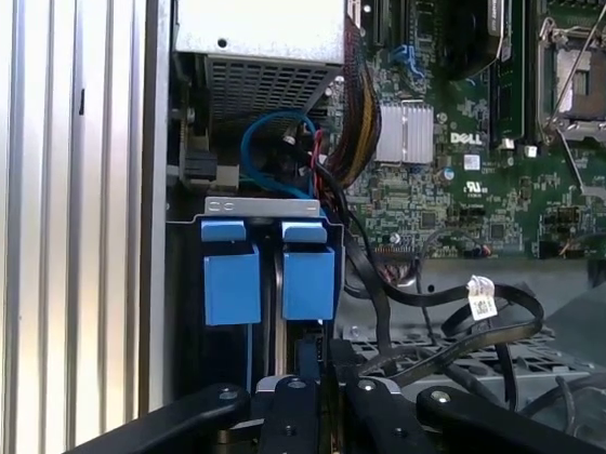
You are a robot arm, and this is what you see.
Question: If the white tag at (478, 302) shifted slightly right in the frame, would the horizontal distance between the white tag at (478, 302) and the grey metal cage shrink?
Answer: no

Question: Which side of the frame, right or left, is free of the white tag at (478, 302)?
Answer: left

